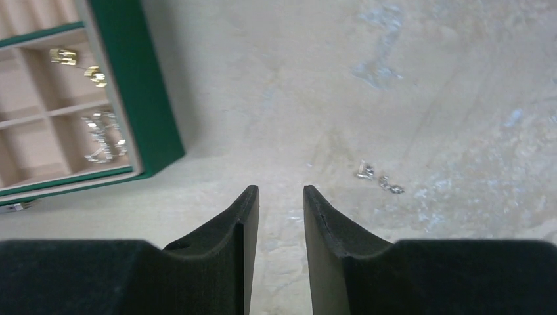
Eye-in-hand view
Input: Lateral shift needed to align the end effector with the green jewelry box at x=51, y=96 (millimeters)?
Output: Roughly 147 mm to the left.
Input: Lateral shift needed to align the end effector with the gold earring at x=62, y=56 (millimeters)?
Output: Roughly 135 mm to the left.
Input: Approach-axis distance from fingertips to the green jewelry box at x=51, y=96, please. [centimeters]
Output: Roughly 6.3 cm ahead of the tips.
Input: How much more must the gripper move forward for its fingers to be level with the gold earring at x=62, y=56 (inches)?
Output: Roughly 3.1 in.
